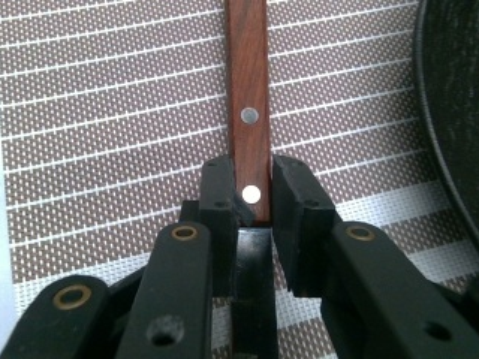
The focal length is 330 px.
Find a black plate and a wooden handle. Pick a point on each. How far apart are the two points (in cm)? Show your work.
Black plate: at (475, 35), depth ≈ 11.6 cm
Wooden handle: at (247, 72), depth ≈ 10.0 cm
Gap across the image ≈ 8.6 cm
Depth gap = 11.6 − 10.0 = 1.6 cm
Straight-line distance = √(gap across the image² + depth gap²) = √(8.6² + 1.6²) = 8.7 cm
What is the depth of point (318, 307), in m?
0.104
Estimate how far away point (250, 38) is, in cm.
10.3
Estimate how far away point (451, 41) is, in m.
0.111
